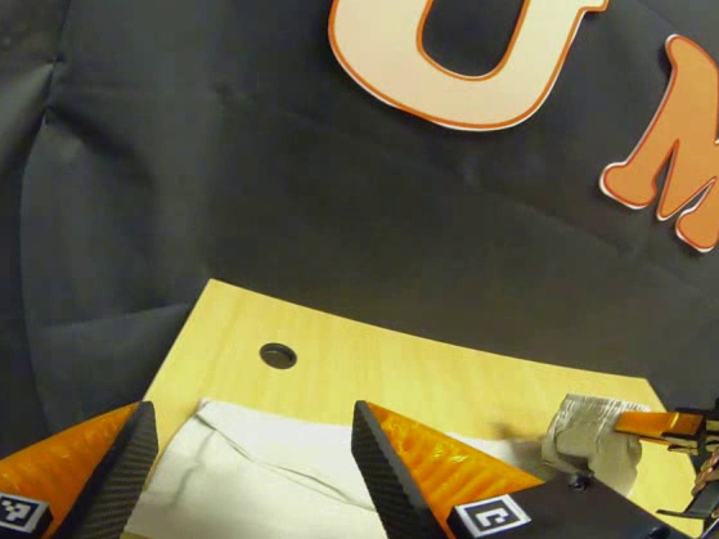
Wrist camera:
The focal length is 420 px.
How much distance separates the camera from the spot at <7, 76>?
0.271 m
i need the depth for the spot at <591, 263>
0.612 m
Measure how much further back the spot at <120, 369> is relative to the spot at <309, 0>.
0.240 m
